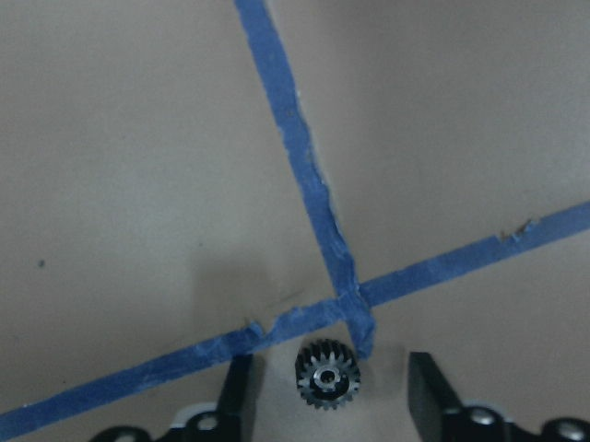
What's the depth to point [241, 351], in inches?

6.0 in.

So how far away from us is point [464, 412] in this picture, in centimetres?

11.3 cm.

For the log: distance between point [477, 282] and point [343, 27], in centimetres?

9.9 cm.

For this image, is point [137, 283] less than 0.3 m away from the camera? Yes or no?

Yes.

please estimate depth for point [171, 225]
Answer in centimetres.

14.3 cm.

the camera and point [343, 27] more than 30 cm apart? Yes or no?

No.

